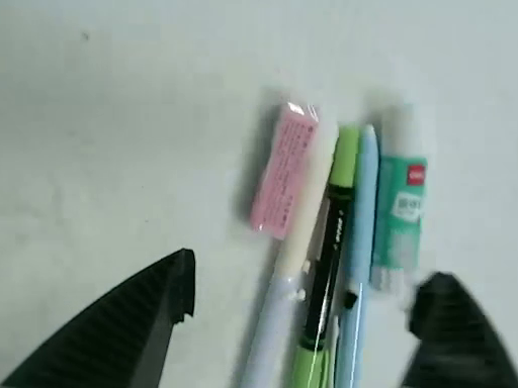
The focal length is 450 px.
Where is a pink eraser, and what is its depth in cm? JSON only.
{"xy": [282, 171], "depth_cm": 21.7}
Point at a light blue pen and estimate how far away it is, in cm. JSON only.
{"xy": [353, 283], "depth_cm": 22.5}
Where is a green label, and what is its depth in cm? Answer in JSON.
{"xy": [402, 213], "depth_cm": 21.4}
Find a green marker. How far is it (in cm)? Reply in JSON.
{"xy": [326, 283], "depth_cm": 22.4}
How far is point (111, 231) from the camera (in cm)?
22.2
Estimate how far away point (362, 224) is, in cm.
21.9
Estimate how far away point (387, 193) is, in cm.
21.7
